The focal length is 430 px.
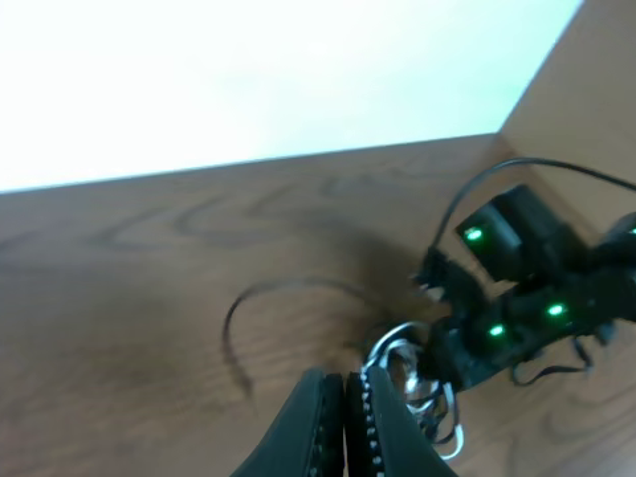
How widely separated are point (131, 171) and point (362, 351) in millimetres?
393

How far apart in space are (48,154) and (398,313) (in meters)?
0.479

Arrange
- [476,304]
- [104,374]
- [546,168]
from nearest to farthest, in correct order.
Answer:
[476,304], [104,374], [546,168]

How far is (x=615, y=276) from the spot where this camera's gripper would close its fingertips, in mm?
252

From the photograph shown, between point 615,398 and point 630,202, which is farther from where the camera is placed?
point 630,202

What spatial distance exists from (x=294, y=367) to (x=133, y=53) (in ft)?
1.299

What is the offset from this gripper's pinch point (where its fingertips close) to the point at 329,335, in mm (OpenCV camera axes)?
(9, 86, 436)

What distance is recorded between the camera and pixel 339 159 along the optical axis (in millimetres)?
771

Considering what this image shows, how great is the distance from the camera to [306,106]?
2.200 ft

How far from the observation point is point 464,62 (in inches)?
30.40

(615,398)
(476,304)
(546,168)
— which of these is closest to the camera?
(476,304)

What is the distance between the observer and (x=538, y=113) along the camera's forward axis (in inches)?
36.23

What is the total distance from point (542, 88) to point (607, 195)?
0.267m

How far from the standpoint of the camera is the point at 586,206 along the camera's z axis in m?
0.878

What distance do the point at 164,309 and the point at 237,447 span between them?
17.2cm

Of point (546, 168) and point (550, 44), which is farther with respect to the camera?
point (546, 168)

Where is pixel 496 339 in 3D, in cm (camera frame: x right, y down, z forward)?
(15.2, 8.6, 35.7)

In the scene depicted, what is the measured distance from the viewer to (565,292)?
0.978 ft

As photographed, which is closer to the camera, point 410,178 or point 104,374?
point 104,374

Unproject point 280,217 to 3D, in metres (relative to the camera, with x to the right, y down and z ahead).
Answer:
(-0.054, -0.030, 0.637)

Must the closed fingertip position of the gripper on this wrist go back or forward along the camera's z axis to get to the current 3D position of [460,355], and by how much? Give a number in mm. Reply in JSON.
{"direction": "forward", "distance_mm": 282}

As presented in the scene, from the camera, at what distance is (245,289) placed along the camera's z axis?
1.778 feet

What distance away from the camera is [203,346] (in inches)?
18.90

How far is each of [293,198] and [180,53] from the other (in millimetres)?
253

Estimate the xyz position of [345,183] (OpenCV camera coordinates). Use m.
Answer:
(0.047, -0.094, 0.733)

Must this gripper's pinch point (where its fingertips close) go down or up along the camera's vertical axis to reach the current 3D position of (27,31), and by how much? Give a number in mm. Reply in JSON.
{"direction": "up", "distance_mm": 233}

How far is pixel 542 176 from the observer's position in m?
0.945
